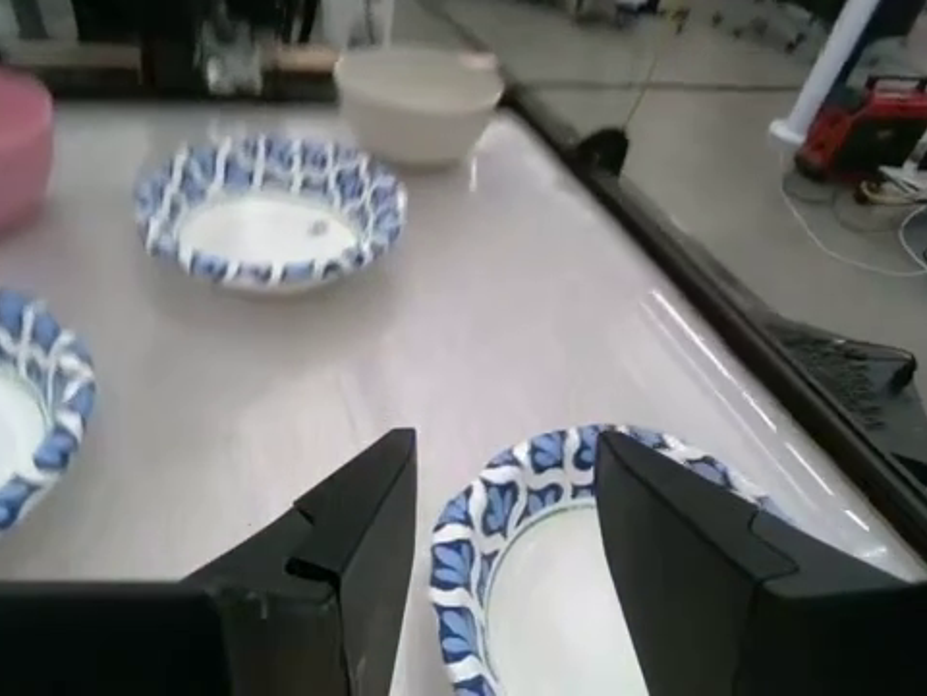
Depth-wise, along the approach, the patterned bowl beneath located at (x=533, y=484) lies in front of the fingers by 14 centimeters.
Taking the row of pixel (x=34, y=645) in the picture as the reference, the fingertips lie above it.
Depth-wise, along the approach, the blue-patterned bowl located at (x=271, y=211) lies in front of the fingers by 36 centimeters.
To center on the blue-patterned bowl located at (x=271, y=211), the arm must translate left.
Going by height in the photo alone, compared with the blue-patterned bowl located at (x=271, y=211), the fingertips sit lower.
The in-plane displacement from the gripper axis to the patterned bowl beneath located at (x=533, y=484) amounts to 3 centimeters to the right and 10 centimeters down.
